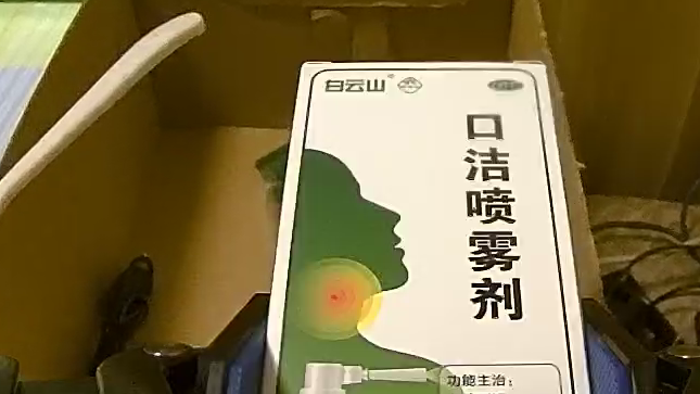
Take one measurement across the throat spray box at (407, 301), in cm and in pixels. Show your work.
Actual size ≈ 4.9 cm
Edges: (272, 294), (580, 312)
Apparent size = √((580 − 272)² + (312 − 294)²) = 309 px
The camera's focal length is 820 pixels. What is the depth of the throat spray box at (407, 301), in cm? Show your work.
Distance = focal length × actual size / apparent size = 820 × 4.9 / 309 = 13.0 cm
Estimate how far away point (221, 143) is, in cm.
47.1
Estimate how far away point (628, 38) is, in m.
0.851
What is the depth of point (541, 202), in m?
0.141
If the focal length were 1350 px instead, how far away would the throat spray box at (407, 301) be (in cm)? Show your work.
Distance = focal length × actual size / apparent size = 1350 × 4.9 / 309 = 21.4 cm
